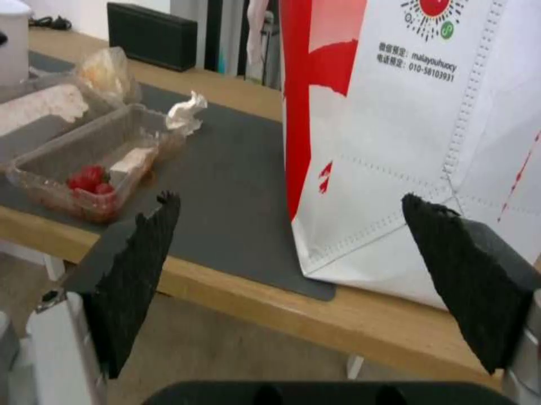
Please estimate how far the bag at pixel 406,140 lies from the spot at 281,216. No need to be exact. 17 cm
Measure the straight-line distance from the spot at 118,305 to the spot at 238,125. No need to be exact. 49 cm
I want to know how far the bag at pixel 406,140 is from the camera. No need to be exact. 22 cm
